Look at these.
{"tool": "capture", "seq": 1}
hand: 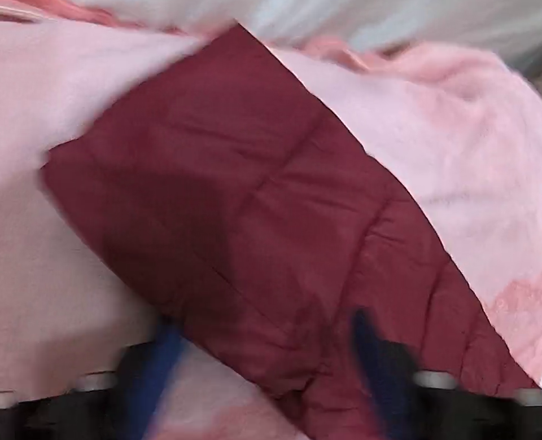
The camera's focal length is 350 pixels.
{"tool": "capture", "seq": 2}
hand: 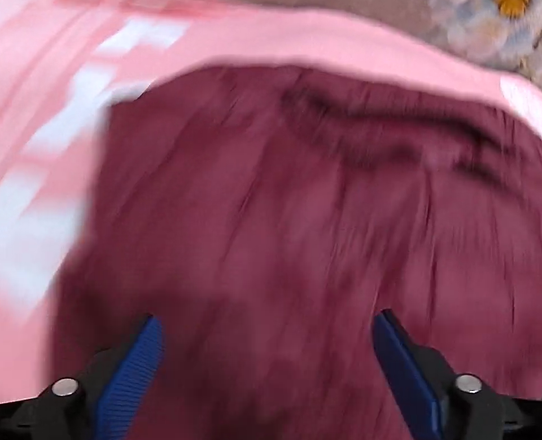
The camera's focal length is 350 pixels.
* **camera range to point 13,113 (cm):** 25.0
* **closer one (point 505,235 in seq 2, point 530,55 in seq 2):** point 505,235 in seq 2
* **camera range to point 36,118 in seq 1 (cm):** 12.1
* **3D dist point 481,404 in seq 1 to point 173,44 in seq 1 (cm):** 21.0
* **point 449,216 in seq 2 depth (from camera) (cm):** 22.8
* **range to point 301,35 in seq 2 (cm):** 37.1
